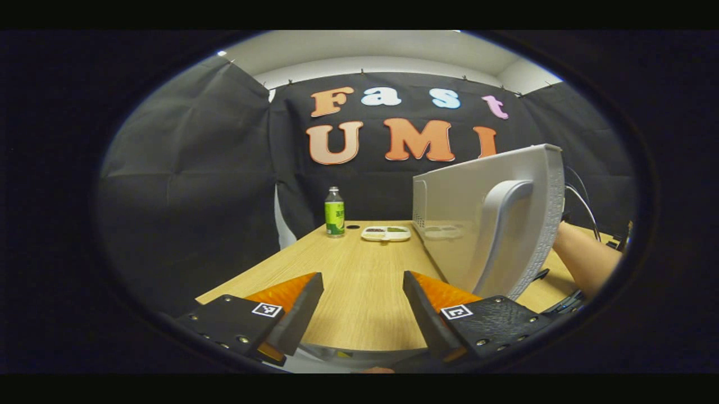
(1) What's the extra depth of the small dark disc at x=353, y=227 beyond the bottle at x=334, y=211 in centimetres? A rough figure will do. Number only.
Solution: 17
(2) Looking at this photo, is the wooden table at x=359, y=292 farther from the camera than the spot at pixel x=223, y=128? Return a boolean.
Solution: false
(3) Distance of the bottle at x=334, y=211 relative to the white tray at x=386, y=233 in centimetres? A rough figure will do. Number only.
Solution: 19
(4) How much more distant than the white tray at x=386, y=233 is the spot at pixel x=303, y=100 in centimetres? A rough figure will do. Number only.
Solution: 38
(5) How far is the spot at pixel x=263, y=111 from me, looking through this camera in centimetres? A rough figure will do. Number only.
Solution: 91
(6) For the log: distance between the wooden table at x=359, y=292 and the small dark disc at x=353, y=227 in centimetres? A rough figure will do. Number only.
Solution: 49
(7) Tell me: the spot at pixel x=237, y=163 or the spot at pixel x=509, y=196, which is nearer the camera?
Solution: spot at pixel x=509, y=196
